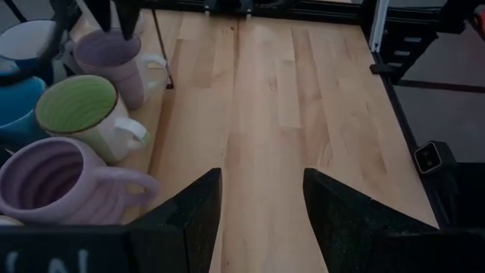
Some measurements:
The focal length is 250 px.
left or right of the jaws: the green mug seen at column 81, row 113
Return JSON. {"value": "left"}
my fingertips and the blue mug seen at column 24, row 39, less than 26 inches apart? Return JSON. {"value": true}
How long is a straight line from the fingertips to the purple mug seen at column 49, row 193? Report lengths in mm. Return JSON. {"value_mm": 283}
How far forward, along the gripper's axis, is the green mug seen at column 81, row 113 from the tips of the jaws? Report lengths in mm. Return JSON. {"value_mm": 200}
